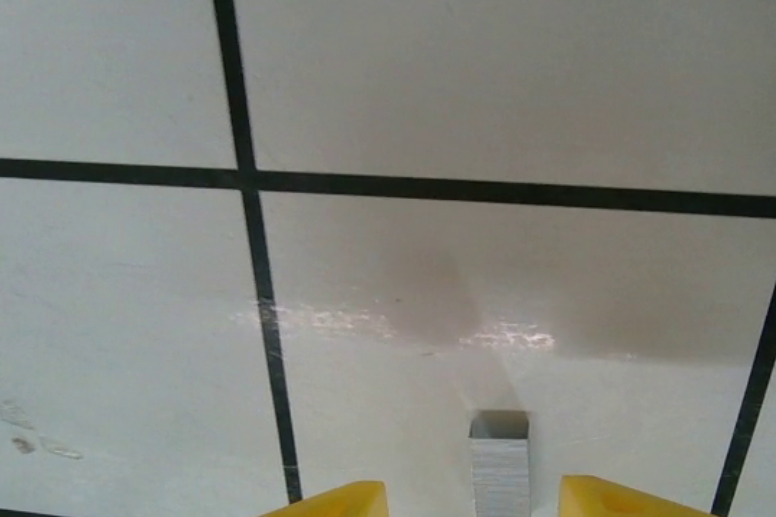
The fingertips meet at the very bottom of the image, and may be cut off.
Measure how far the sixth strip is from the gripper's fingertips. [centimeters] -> Estimated at 3.5cm.
